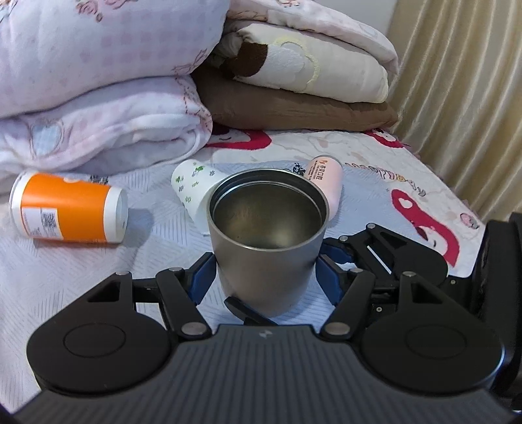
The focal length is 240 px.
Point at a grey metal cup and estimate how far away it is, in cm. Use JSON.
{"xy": [267, 217], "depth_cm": 17.7}
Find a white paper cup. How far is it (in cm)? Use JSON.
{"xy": [192, 180], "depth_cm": 26.5}
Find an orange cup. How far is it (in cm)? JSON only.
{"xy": [77, 211], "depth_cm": 18.8}
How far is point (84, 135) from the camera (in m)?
0.268
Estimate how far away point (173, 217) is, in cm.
28.8
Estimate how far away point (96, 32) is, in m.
0.189
